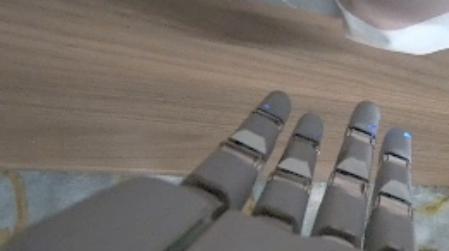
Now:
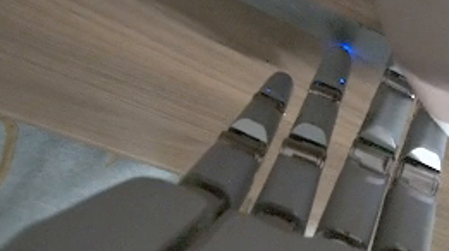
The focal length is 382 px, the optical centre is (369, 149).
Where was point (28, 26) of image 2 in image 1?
[27, 71]
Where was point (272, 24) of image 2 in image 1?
[246, 6]
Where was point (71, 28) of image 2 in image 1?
[67, 61]
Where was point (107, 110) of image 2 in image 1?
[108, 132]
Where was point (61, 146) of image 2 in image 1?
[67, 182]
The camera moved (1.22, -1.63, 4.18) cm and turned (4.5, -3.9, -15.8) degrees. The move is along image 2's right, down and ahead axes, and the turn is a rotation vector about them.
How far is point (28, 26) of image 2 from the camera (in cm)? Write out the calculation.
Same point in image 1: (27, 71)
Lens distortion: small, but non-square pixels can throw off triangulation
Depth by eye ≈ 21.2 cm
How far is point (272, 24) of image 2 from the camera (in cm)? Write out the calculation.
Same point in image 1: (246, 6)
Lens distortion: small, but non-square pixels can throw off triangulation
Depth by eye ≈ 17.9 cm
